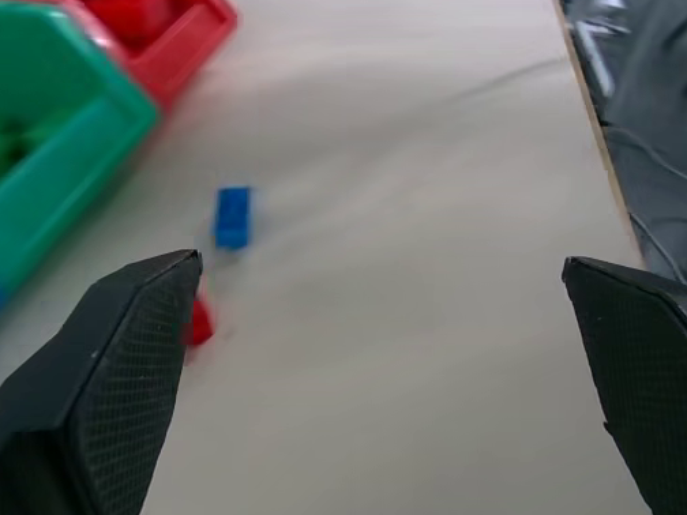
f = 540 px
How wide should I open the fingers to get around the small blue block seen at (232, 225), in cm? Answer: The span of the small blue block seen at (232, 225) from edge to edge is 1.5 centimeters.
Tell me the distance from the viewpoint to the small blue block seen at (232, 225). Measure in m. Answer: The depth of the small blue block seen at (232, 225) is 0.238 meters.
